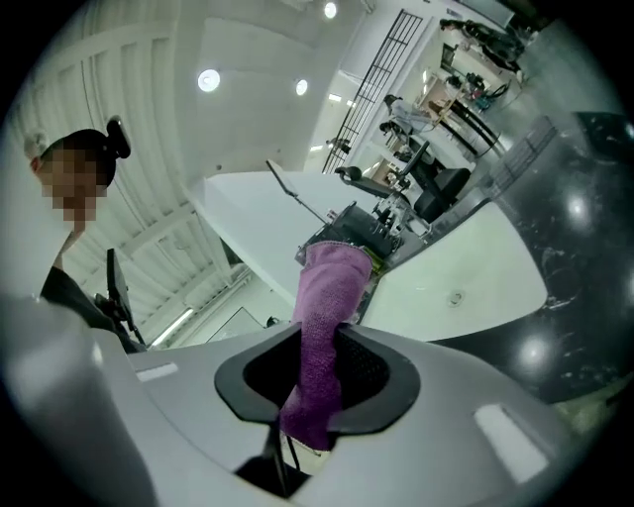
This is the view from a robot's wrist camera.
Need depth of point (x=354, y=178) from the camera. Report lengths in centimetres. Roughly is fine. 106 centimetres
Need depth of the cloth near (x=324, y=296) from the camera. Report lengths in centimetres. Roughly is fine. 10 centimetres
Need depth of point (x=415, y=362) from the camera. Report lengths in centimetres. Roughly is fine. 5 centimetres
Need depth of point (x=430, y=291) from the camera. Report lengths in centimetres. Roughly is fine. 26 centimetres
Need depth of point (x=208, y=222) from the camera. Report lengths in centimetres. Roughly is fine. 123 centimetres
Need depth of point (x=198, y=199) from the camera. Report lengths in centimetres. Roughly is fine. 117 centimetres
